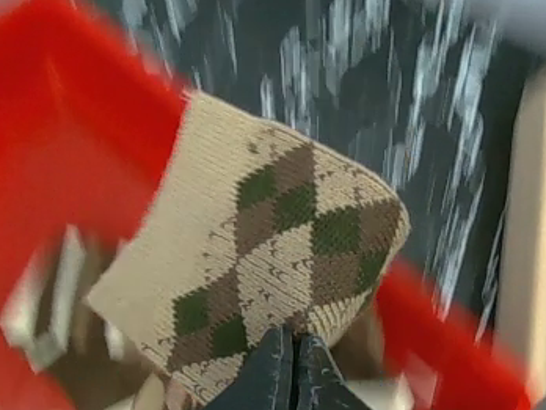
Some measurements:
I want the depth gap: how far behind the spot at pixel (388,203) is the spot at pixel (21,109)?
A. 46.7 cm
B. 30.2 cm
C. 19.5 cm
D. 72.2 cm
B
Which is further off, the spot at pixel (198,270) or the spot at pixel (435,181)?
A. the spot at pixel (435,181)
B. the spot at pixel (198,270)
A
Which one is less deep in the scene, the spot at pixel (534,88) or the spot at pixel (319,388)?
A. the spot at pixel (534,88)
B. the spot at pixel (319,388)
B
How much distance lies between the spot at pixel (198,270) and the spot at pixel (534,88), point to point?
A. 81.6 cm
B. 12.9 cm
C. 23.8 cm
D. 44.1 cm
D
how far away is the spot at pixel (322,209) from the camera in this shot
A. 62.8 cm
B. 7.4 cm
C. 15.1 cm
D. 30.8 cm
C
